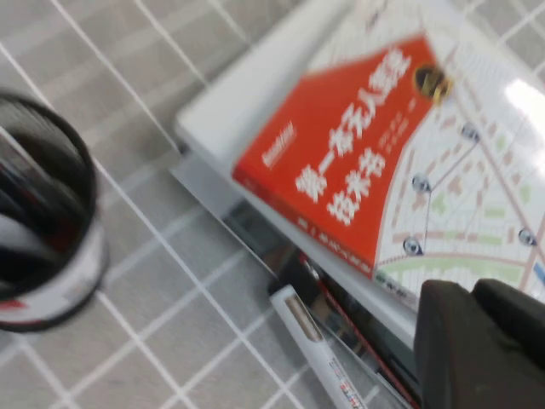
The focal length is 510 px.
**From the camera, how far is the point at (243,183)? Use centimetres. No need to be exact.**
30 centimetres

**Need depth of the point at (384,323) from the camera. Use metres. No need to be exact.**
0.31 metres

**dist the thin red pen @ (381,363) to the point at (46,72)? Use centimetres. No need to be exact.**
28 centimetres

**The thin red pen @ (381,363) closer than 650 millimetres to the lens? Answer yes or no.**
Yes

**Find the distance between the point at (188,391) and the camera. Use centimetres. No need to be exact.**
30 centimetres

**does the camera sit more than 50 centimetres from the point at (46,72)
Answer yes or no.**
No

